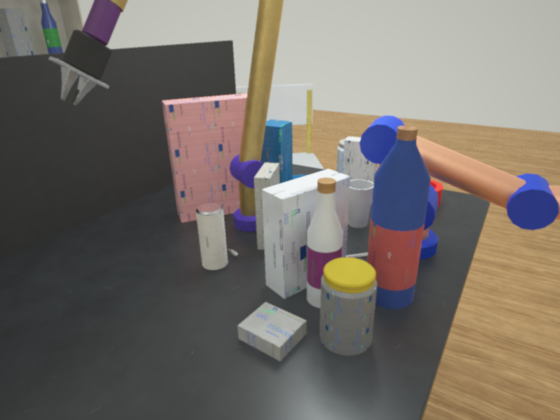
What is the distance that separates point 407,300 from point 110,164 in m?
0.82

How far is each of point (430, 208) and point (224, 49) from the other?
36.59 inches

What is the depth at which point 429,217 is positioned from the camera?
805mm

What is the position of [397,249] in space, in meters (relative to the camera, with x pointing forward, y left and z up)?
(0.657, -0.192, -0.065)

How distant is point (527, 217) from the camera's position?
0.73 metres

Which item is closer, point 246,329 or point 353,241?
point 246,329

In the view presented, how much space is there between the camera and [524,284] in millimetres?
1917

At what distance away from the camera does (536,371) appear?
1447 millimetres

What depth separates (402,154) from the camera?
61.4cm

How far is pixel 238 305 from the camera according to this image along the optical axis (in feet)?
2.38

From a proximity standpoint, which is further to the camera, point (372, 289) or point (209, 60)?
point (209, 60)

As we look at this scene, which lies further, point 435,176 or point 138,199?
point 138,199

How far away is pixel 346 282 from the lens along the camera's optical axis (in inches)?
22.07

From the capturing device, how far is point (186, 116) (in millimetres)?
934

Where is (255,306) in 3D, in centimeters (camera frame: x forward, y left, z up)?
(72.3, 4.3, -17.3)

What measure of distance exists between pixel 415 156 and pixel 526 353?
1324 mm

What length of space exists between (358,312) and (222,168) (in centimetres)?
57.2
